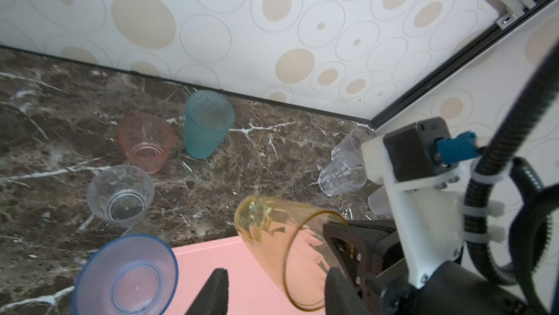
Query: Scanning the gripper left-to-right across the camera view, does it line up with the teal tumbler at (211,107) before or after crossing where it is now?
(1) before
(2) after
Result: (1) before
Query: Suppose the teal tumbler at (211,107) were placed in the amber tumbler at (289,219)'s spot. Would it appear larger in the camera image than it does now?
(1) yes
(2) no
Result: (1) yes
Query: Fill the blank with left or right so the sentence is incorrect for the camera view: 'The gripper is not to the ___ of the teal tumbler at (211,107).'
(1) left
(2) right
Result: (2) right
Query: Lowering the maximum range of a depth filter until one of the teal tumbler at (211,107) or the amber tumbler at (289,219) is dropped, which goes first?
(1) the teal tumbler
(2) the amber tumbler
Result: (1) the teal tumbler
